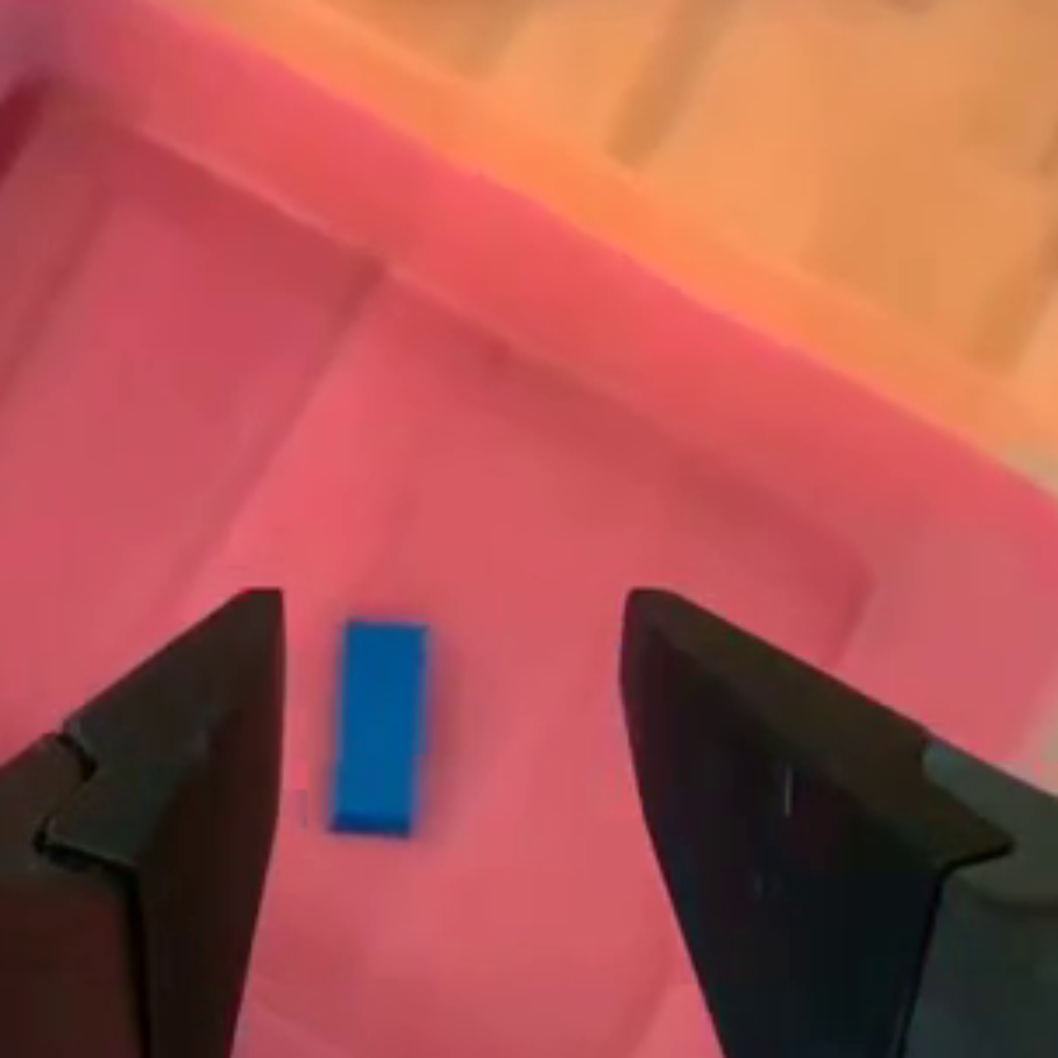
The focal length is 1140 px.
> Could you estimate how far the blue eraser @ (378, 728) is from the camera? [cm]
roughly 25.9cm
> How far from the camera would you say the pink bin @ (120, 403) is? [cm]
roughly 27.5cm
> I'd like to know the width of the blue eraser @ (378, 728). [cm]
roughly 2.0cm
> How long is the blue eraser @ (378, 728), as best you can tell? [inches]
roughly 1.9in
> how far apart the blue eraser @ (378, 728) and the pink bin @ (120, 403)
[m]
roughly 0.099m
